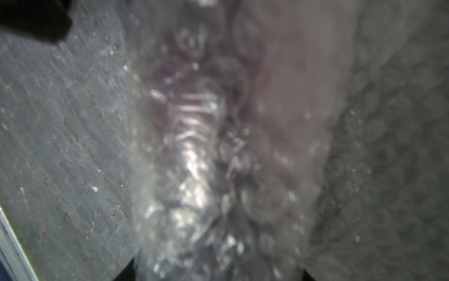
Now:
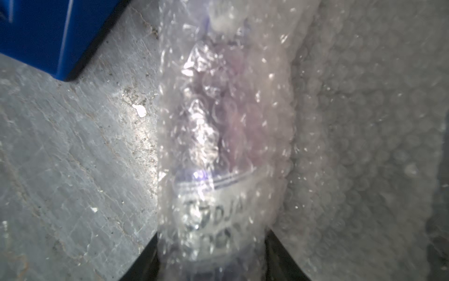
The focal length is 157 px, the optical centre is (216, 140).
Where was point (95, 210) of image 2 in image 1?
[96, 189]
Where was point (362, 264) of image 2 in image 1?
out of view
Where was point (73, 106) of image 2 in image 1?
[60, 68]
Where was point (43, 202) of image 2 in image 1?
[49, 175]
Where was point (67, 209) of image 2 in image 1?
[70, 184]
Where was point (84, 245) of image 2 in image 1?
[89, 221]
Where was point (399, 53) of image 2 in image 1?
out of view
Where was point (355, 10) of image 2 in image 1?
out of view
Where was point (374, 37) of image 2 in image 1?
out of view
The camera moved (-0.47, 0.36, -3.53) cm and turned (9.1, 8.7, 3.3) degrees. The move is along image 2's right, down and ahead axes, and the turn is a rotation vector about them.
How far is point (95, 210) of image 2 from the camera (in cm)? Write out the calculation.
Match in image 1: (96, 189)
Lens distortion: small, but non-square pixels can throw off triangulation
Depth ≈ 13.5 cm
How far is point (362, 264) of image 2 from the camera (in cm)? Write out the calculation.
Match in image 1: out of view, so can't triangulate
Depth ≈ 11.9 cm
